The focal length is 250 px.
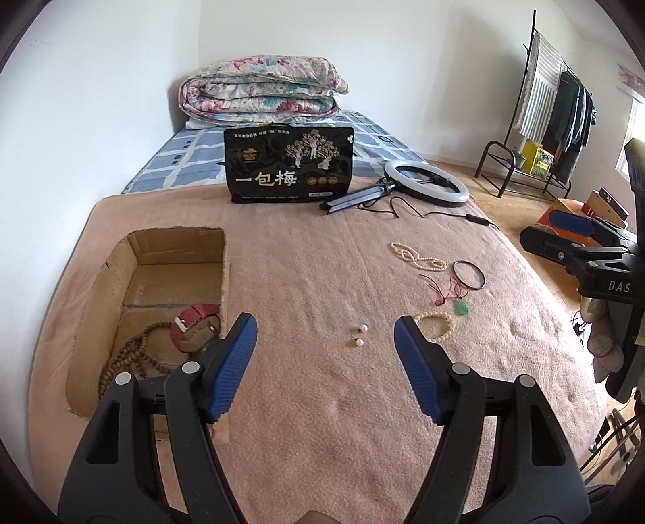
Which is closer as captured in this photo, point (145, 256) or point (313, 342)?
point (313, 342)

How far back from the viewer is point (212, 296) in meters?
0.292

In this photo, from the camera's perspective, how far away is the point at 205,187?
48.3cm

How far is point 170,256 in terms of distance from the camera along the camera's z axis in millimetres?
314

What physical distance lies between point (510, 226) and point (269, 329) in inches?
61.82

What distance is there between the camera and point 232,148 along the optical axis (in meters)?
0.390

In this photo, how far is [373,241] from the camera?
41.8 centimetres

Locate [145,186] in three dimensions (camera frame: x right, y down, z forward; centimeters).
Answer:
(-46.6, -17.8, 51.4)

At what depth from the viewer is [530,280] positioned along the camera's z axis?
0.389 m

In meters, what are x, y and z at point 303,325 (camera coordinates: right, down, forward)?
(-0.024, 0.085, 0.287)

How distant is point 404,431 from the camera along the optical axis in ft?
0.652

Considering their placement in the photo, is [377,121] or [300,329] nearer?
[300,329]

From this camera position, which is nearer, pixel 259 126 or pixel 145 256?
pixel 145 256

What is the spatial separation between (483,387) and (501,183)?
2260mm

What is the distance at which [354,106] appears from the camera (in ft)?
4.662

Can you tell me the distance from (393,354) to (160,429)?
10.73 inches

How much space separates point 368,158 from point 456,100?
1427 mm
